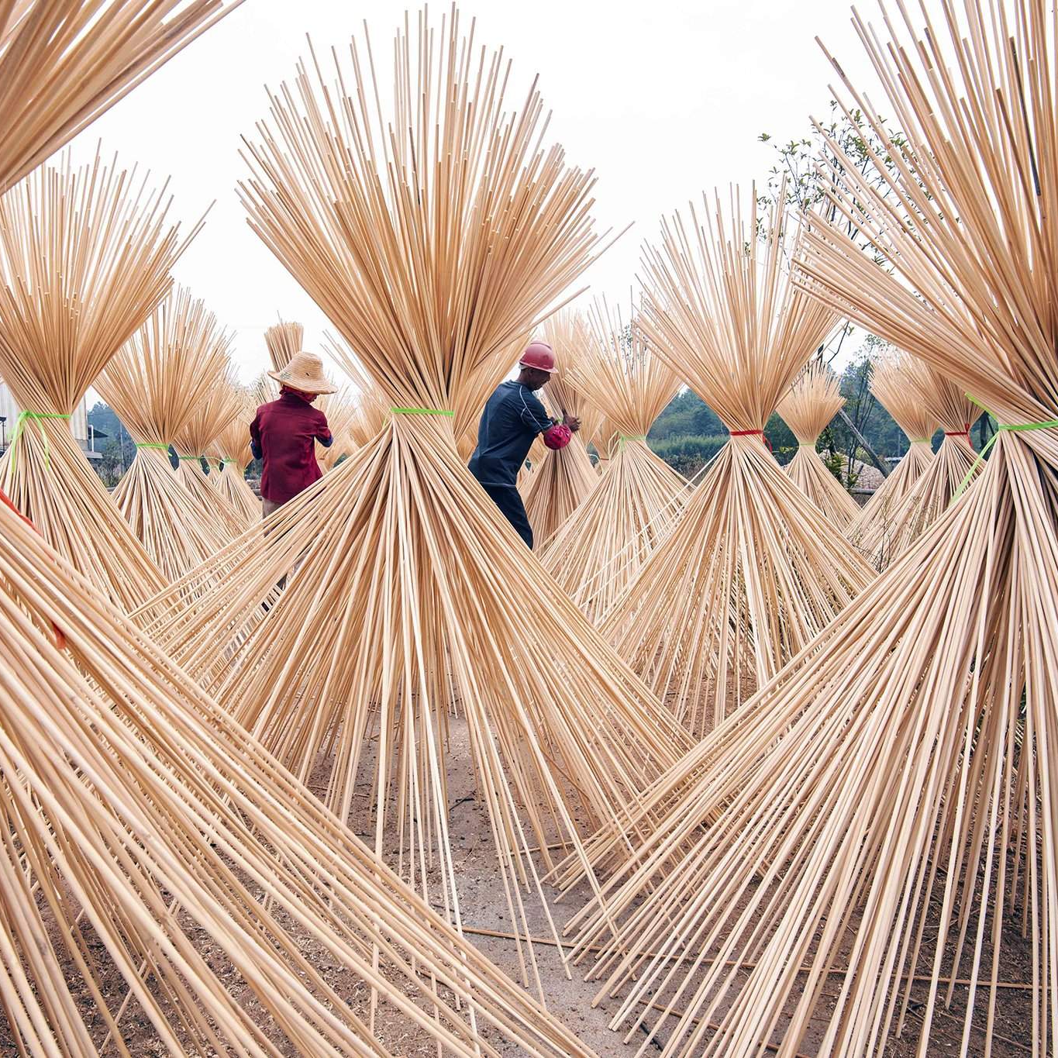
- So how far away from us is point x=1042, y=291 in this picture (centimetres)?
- 210.4 cm
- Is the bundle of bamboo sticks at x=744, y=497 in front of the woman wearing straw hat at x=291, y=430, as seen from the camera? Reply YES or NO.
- YES
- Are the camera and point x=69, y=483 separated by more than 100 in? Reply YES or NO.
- YES
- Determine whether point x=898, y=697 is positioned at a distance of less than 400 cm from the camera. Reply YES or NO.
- YES
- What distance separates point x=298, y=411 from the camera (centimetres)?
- 492.9 cm
